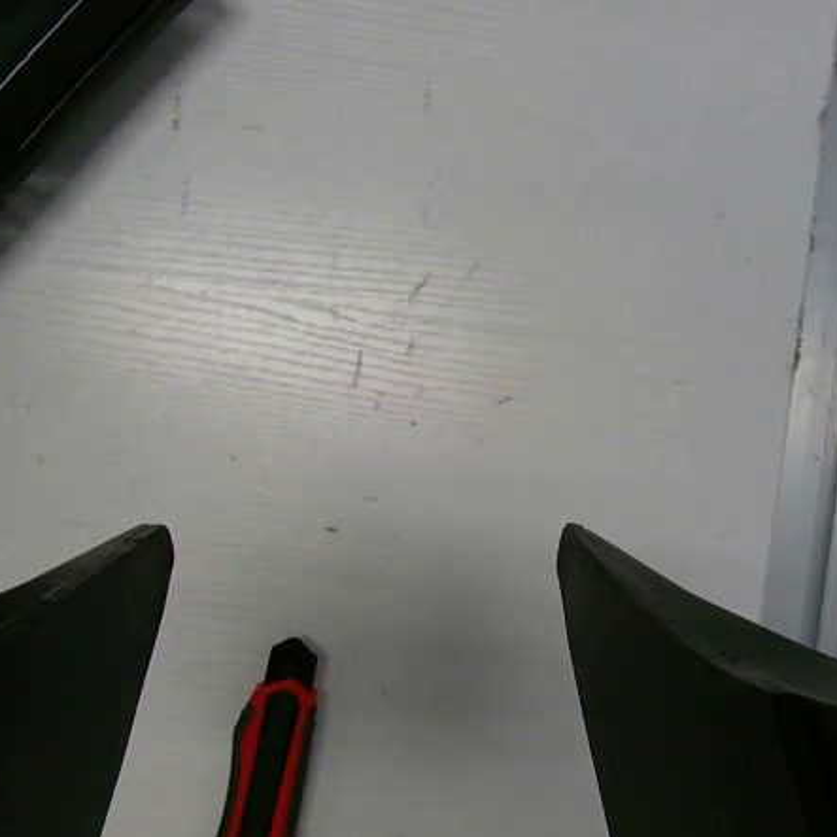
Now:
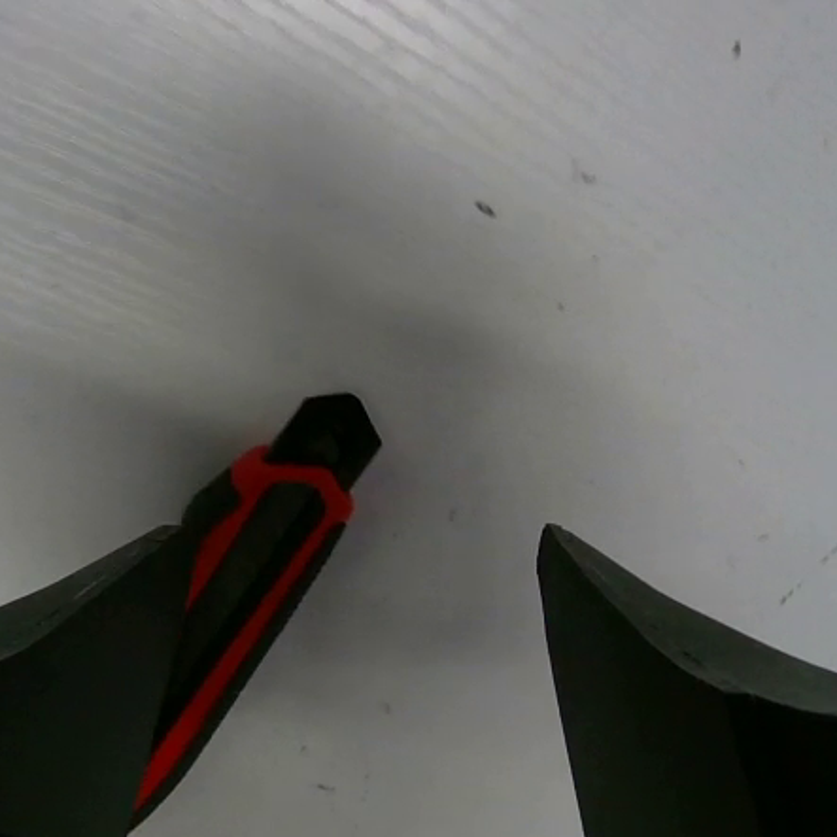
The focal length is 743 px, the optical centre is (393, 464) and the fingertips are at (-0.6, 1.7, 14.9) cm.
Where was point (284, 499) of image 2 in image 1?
[278, 703]
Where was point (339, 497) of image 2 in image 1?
[299, 691]
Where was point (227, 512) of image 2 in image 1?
[248, 717]
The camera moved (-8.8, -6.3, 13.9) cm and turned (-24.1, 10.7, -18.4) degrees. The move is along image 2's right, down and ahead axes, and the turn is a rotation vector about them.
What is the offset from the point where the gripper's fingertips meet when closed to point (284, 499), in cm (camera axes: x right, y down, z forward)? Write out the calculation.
Same point in image 1: (278, 703)
Lens distortion: small
With the camera's turn undone = (278, 703) rotated by (24.1, -10.7, 18.4) degrees = (115, 319)
Disparity in y = 319 - 499 = -180 px
Pixels from centre = 319 - 464 = -145 px
Depth = (focal length * move down - pixels from centre * move ahead) / disparity = (743 * (-6.3) - (-145) * 13.9) / (-180) = (-4680.9 - (-2015.5)) / (-180) = -2665.4 / (-180) = 14.8 cm
Right of the camera = (x - centre x) * depth / focal length = (284 - 393) * 14.8 / 743 = -2.2 cm
Down from the camera = (y - centre y) * depth / focal length = (499 - 464) * 14.8 / 743 = 0.7 cm
Offset = (right, down, depth) - fingertips = (-2.2, 0.7, 14.8) - (-0.6, 1.7, 14.9) = (-1.6, -1.0, -0.1) cm
Between the fingers? maybe
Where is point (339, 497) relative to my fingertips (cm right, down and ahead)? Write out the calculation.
Same point in image 1: (299, 691)
Lens distortion: small
With the camera's turn undone = (299, 691) rotated by (24.1, -10.7, 18.4) degrees = (139, 314)
Disparity in x = 139 - 339 = -200 px
Pixels from centre = 139 - 393 = -254 px
Depth = (focal length * move right - pixels from centre * move ahead) / disparity = (743 * (-8.8) - (-254) * 13.9) / (-200) = (-6538.4 - (-3530.6)) / (-200) = -3007.8 / (-200) = 15.0 cm
Right of the camera = (x - centre x) * depth / focal length = (339 - 393) * 15.0 / 743 = -1.1 cm
Down from the camera = (y - centre y) * depth / focal length = (497 - 464) * 15.0 / 743 = 0.7 cm
Offset = (right, down, depth) - fingertips = (-1.1, 0.7, 15.0) - (-0.6, 1.7, 14.9) = (-0.5, -1.0, 0.1) cm
Between the fingers? maybe
